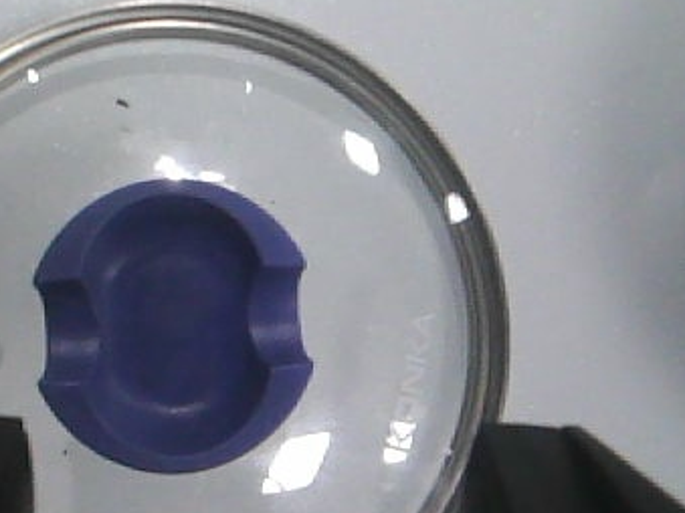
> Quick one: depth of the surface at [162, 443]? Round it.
20 centimeters
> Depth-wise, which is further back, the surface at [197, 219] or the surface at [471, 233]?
the surface at [471, 233]
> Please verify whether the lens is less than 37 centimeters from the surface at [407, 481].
yes
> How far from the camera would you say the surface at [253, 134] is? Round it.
27 centimeters
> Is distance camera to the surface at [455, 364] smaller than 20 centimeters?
no
